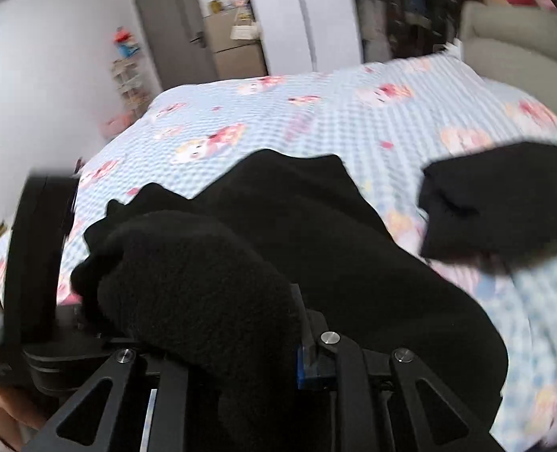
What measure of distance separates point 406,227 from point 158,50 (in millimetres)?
3111

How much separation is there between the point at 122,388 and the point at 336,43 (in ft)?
6.78

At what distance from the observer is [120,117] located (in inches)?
79.39

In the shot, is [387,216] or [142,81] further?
[142,81]

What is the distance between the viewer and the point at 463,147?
14.87 inches

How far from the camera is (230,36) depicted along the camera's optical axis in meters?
1.65

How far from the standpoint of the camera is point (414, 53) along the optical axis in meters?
1.30

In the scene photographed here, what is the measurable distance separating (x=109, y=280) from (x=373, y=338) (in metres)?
0.20

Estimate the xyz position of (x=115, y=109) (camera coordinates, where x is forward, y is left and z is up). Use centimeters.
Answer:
(194.8, 168.8, 124.4)

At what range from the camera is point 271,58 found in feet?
5.57

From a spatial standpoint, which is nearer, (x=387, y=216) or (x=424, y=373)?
(x=424, y=373)

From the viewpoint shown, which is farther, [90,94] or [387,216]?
[90,94]

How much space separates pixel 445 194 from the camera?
27.8 cm

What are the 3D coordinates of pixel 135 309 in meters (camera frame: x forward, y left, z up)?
(0.074, 0.051, -0.030)

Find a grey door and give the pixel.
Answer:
(172, 36)

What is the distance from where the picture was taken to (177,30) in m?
1.84

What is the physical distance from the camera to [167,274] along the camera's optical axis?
0.08m

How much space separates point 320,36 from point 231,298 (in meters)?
2.03
